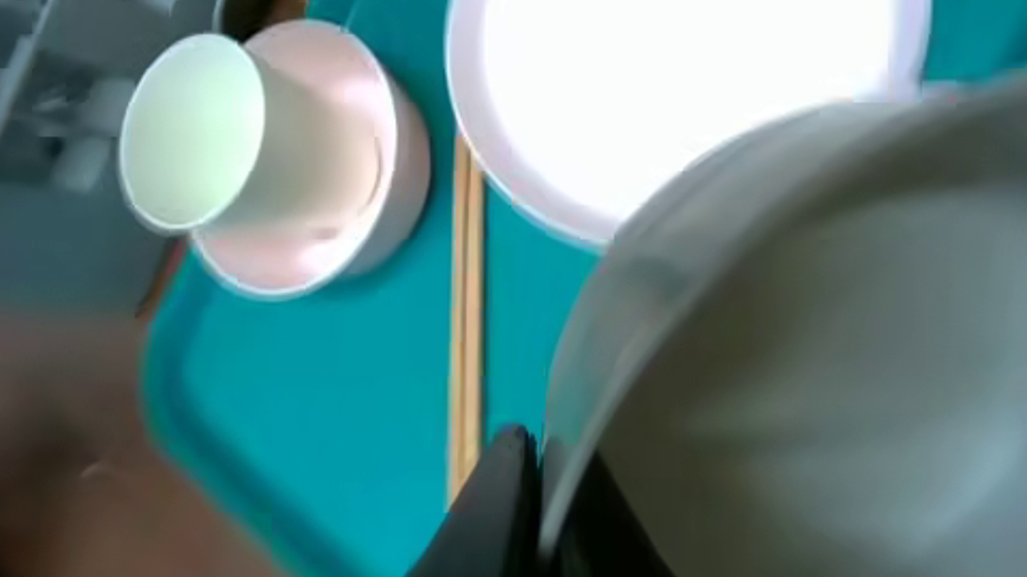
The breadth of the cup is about 67 mm.
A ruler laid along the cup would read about 97 mm.
